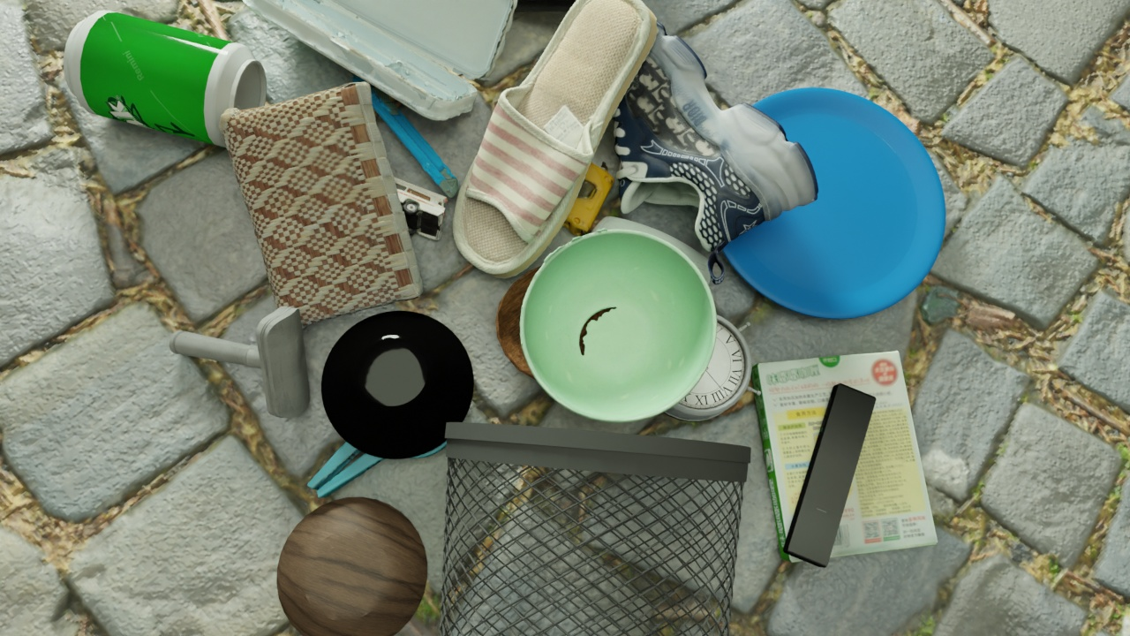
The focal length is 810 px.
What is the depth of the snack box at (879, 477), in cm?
69.9
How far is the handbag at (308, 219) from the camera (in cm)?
66.9
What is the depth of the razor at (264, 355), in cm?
66.0
